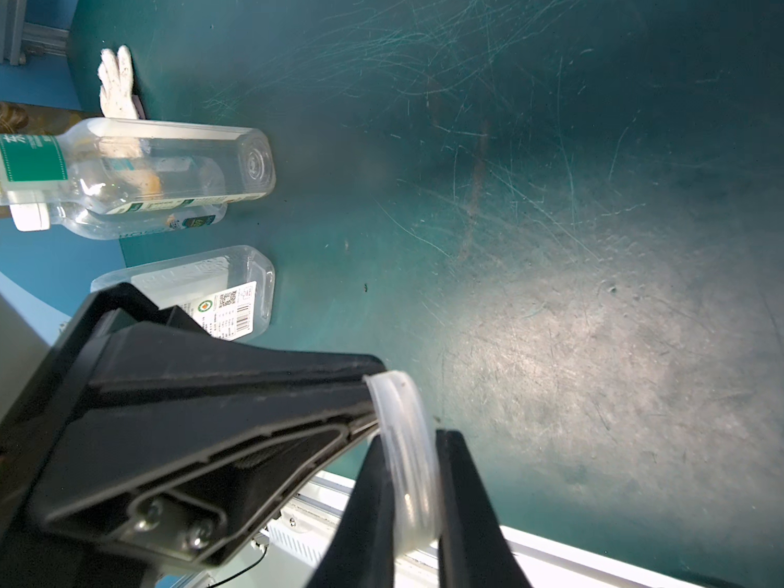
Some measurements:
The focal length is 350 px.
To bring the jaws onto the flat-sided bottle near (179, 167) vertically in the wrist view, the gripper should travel 2.2 cm up.
